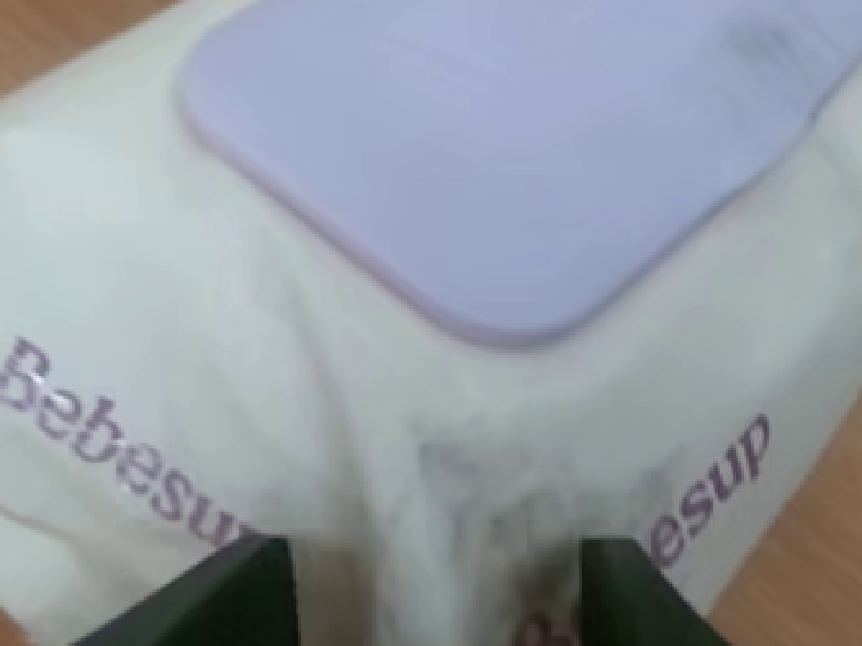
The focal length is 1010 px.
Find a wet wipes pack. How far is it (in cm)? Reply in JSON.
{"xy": [93, 323], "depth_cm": 12.1}
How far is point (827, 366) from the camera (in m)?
0.15
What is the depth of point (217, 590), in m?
0.10
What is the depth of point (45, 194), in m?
0.12
